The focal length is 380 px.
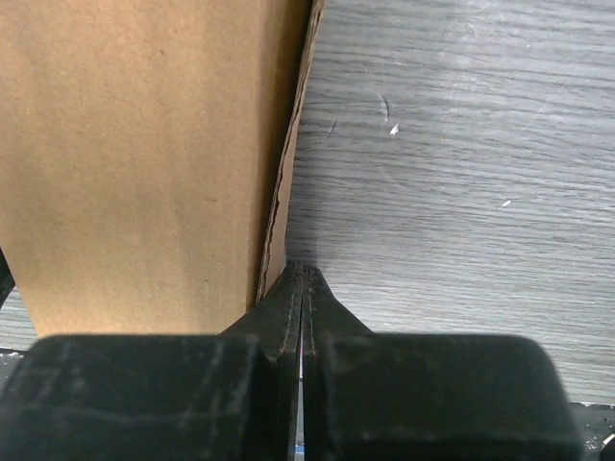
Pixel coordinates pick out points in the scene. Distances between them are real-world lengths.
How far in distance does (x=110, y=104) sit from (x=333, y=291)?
4.13 inches

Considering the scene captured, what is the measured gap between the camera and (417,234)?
0.458 feet

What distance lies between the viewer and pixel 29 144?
9.0 cm

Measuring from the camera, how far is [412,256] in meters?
0.14

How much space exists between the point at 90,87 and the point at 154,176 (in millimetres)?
23

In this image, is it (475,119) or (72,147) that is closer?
(72,147)

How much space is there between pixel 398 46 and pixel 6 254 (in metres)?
0.13

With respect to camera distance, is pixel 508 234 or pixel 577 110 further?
pixel 508 234

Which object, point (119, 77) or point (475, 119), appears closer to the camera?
point (119, 77)

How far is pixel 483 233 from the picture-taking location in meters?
0.14

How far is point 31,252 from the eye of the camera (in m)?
0.11

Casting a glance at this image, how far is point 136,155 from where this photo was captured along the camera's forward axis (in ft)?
0.29

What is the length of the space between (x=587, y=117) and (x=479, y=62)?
4.0 cm

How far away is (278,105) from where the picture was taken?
0.279 ft

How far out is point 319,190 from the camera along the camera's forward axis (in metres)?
0.13

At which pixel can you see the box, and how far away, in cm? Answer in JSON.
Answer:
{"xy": [135, 163], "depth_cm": 9.1}

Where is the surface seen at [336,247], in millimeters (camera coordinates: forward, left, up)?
(144, -11, -7)

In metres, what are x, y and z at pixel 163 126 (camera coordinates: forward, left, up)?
(0.085, 0.033, 0.024)
